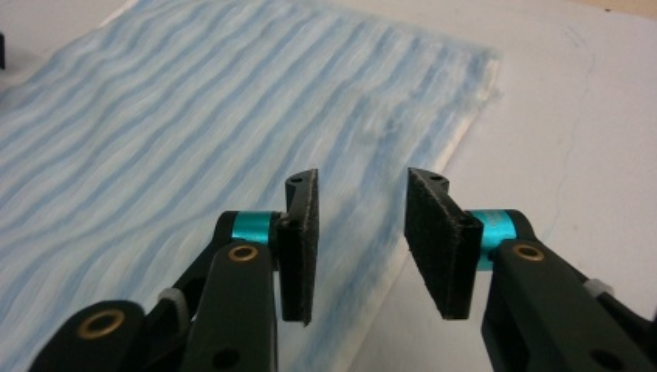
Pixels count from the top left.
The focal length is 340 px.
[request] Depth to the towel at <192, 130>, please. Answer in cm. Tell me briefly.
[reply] Roughly 17.9 cm from the viewpoint.
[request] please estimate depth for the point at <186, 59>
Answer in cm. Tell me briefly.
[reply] Close to 21.2 cm.
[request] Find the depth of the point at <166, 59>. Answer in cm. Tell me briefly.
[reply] Approximately 21.4 cm.
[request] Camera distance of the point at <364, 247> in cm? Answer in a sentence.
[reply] That's 13.9 cm.
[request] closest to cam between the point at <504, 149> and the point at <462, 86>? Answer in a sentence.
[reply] That would be the point at <504, 149>.
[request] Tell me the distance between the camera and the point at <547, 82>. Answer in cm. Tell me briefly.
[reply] Somewhere near 18.2 cm.
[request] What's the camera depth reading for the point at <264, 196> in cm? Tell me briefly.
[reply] 15.5 cm.
